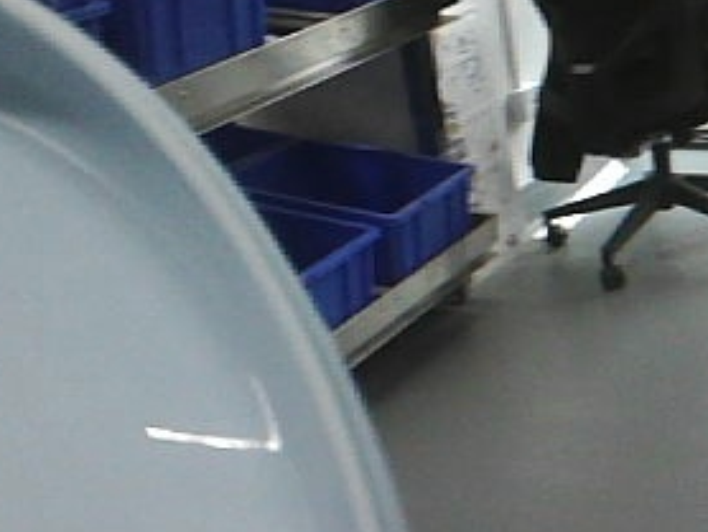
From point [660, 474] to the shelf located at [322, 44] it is 1.03 m.
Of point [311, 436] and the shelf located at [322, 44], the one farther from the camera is the shelf located at [322, 44].
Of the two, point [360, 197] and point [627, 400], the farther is point [360, 197].
